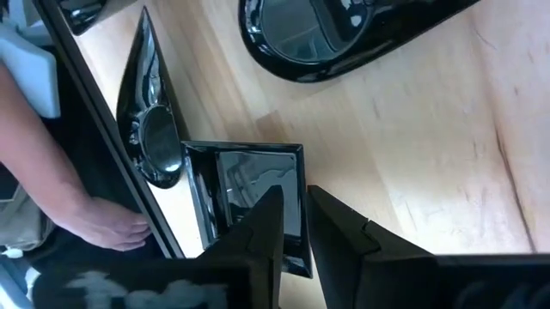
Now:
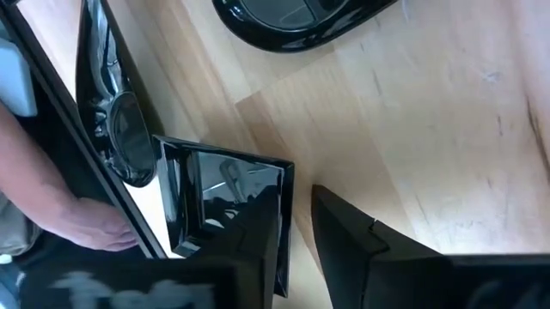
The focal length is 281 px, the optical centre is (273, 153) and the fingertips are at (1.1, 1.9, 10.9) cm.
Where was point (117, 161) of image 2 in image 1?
[146, 165]
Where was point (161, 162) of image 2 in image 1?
[188, 164]
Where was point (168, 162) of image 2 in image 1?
[193, 164]
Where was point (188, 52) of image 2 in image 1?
[216, 74]
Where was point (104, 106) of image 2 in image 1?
[139, 117]
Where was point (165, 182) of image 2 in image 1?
[192, 182]
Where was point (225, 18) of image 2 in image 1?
[252, 50]
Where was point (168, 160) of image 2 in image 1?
[193, 162]
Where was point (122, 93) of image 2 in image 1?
[156, 105]
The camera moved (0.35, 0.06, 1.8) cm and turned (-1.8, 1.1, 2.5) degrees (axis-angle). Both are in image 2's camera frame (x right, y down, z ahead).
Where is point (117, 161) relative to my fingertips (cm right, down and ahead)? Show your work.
In image 1: (146, 165)
Lens distortion: small
Corrected for the turn = (146, 165) rotated by (1.8, -1.1, -2.5) degrees = (140, 162)
Parallax in x = 140 − 117 = 23 px
Pixels from centre = 140 − 273 = -133 px
Depth = (focal length × move right − pixels from centre × move ahead) ÷ parallax = (281 × 0.35 − (-133) × 1.8) ÷ 23 = (98.35 − (-239.4)) ÷ 23 = 337.75 ÷ 23 = 14.7 cm
Right of the camera = (x − centre x) × depth ÷ focal length = (117 − 273) × 14.7 ÷ 281 = -8.2 cm
Down from the camera = (y − centre y) × depth ÷ focal length = (161 − 153) × 14.7 ÷ 281 = 0.4 cm
Offset = (right, down, depth) − fingertips = (-8.2, 0.4, 14.7) − (1.1, 1.9, 10.9) = (-9.3, -1.5, 3.8) cm
Between the fingers? no
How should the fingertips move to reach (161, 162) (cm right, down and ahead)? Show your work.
In image 1: (188, 164)
Lens distortion: small
Corrected for the turn = (188, 164) rotated by (1.8, -1.1, -2.5) degrees = (183, 159)
Parallax in x = 183 − 161 = 22 px
Pixels from centre = 183 − 273 = -90 px
Depth = (focal length × move right − pixels from centre × move ahead) ÷ parallax = (281 × 0.35 − (-90) × 1.8) ÷ 22 = (98.35 − (-162)) ÷ 22 = 260.35 ÷ 22 = 11.8 cm
Right of the camera = (x − centre x) × depth ÷ focal length = (161 − 273) × 11.8 ÷ 281 = -4.7 cm
Down from the camera = (y − centre y) × depth ÷ focal length = (162 − 153) × 11.8 ÷ 281 = 0.4 cm
Offset = (right, down, depth) − fingertips = (-4.7, 0.4, 11.8) − (1.1, 1.9, 10.9) = (-5.8, -1.5, 0.9) cm
Between the fingers? no
